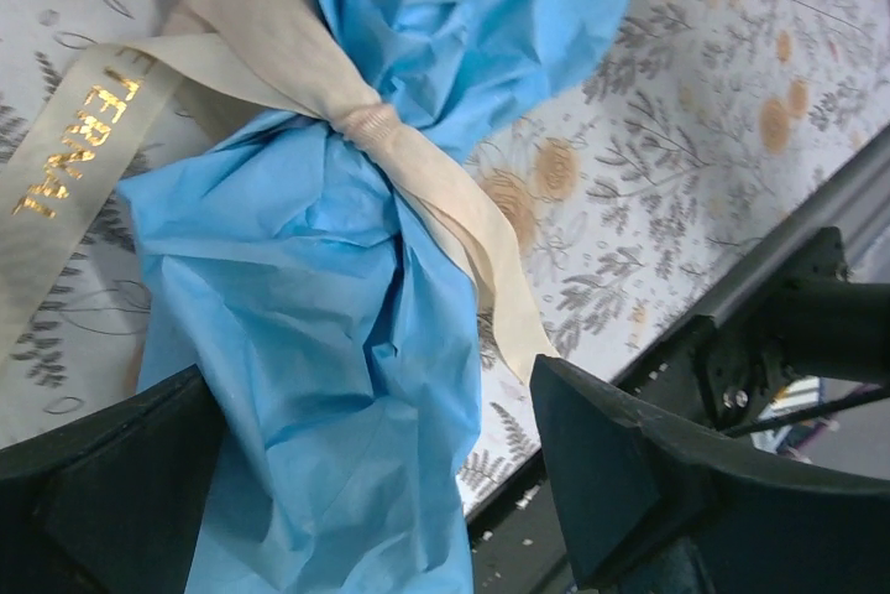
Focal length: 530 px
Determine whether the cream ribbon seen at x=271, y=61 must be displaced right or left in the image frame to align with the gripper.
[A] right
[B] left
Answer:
A
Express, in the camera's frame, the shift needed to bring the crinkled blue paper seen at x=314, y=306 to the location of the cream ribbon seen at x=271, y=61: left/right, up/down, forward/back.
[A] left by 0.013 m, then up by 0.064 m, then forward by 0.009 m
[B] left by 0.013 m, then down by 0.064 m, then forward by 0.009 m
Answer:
A
